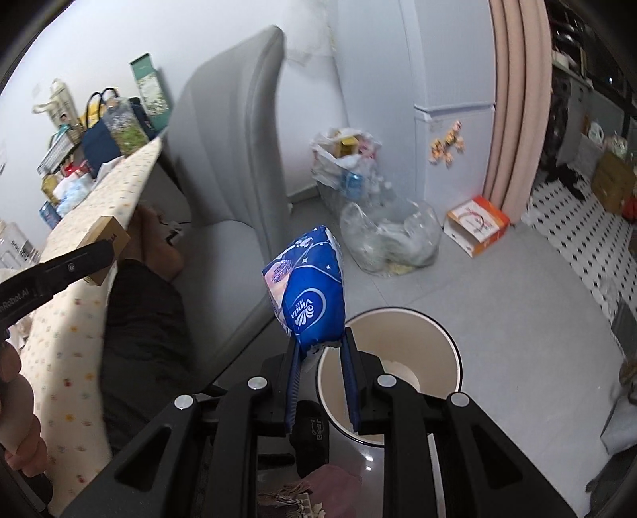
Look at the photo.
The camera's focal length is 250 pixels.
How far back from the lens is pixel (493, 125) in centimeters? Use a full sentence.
Pixel (493, 125) appears at a camera distance of 67.2 cm.
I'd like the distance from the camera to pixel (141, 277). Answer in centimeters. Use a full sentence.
The depth of pixel (141, 277) is 36.6 cm.
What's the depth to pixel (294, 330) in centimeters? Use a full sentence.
Relative to the camera, pixel (294, 330) sits at a depth of 11.1 cm.
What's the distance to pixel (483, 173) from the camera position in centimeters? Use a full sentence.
From where the picture was taken, pixel (483, 173) is about 85.4 cm away.
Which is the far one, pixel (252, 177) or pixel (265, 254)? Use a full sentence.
Between pixel (252, 177) and pixel (265, 254), the object deeper in the scene is pixel (265, 254).
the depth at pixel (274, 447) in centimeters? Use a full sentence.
The camera sees pixel (274, 447) at a depth of 65.4 cm.
